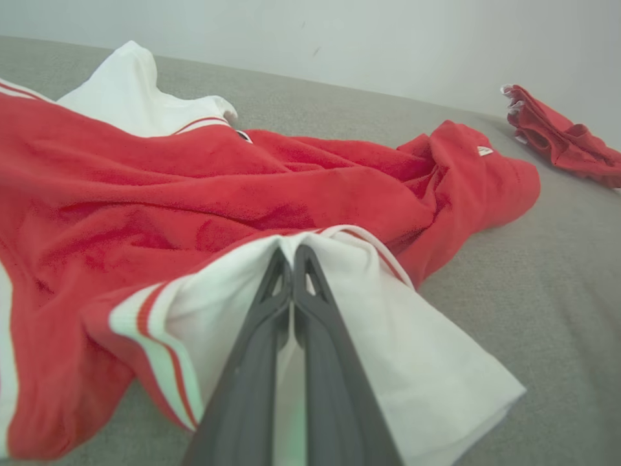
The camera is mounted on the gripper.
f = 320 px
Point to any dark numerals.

can't see any dark numerals

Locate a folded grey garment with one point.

not visible

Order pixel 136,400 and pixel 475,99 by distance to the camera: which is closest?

pixel 136,400

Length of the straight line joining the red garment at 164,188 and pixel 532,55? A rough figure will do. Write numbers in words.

eight hundred thirty-eight millimetres

